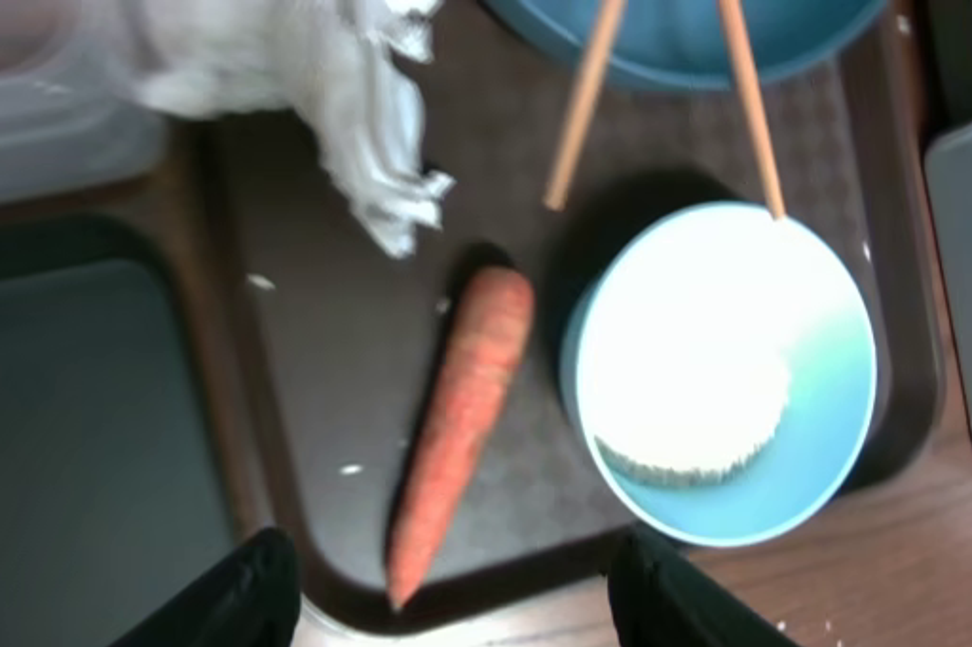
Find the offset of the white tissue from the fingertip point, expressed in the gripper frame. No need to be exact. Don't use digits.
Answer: Six centimetres to the left, seven centimetres up, fifteen centimetres forward
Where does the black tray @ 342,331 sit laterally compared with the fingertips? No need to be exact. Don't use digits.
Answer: Four centimetres to the left
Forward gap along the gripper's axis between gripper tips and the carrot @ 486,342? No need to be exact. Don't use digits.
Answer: Twelve centimetres
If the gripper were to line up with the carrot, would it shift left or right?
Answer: Right
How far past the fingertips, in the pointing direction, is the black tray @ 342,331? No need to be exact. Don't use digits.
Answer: Fourteen centimetres
